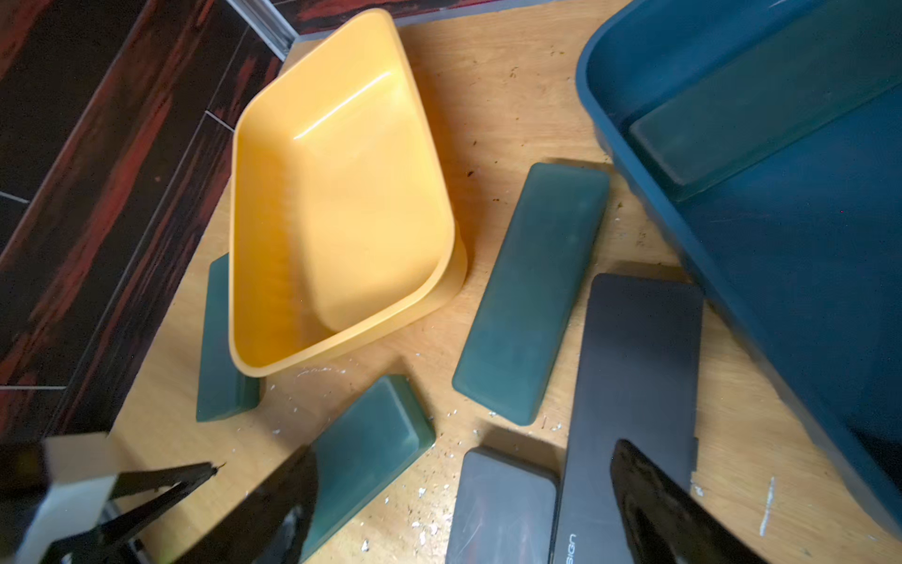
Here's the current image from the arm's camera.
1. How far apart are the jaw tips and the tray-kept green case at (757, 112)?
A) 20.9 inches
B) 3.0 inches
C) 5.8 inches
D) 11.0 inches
D
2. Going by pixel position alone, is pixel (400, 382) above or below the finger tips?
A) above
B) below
A
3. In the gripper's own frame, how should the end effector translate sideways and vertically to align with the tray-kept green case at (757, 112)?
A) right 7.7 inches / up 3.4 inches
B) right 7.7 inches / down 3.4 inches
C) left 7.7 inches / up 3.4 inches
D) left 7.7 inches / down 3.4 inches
A
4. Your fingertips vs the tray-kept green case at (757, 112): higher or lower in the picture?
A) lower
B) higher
A
